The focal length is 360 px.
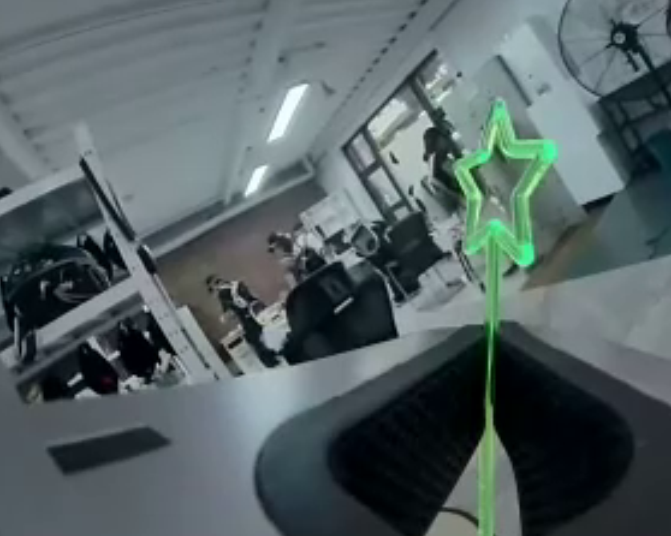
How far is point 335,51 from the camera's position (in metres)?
3.359

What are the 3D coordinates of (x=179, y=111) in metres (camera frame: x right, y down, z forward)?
(-1.462, -1.261, 3.190)

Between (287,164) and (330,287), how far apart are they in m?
4.278

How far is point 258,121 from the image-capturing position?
374.2cm

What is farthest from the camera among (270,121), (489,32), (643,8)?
(270,121)

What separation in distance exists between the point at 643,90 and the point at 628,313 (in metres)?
2.708

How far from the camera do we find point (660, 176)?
183.0 cm

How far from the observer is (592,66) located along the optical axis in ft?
5.333

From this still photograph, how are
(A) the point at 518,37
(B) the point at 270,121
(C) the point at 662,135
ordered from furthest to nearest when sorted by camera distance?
(B) the point at 270,121 → (A) the point at 518,37 → (C) the point at 662,135

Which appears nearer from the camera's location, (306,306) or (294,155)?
(306,306)

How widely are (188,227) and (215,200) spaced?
565mm

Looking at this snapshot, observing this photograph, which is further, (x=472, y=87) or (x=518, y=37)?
(x=472, y=87)

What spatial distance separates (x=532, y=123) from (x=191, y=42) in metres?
2.725

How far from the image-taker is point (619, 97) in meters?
1.893

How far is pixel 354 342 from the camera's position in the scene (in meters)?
1.457

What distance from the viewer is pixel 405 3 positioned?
114.51 inches

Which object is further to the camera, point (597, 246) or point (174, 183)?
point (174, 183)

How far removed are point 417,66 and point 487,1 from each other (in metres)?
1.382

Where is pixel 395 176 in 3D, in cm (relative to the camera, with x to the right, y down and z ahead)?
(80.0, -125.8, 505.3)

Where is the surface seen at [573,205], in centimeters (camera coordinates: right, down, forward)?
(200.1, -44.3, 265.6)

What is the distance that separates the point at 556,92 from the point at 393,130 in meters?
2.765

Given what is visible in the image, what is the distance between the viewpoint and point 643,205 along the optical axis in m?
1.759

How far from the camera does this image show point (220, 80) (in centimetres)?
298.0
